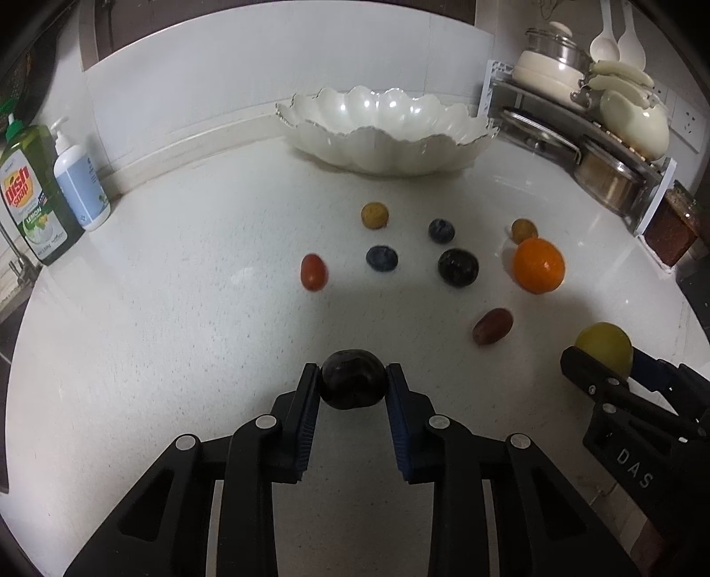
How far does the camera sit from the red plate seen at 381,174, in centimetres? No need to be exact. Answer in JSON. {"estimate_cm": null}
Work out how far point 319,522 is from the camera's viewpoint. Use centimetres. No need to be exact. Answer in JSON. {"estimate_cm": 10}
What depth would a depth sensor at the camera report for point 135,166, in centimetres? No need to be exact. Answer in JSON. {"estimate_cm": 29}
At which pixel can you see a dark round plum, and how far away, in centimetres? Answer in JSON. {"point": [353, 384], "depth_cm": 10}
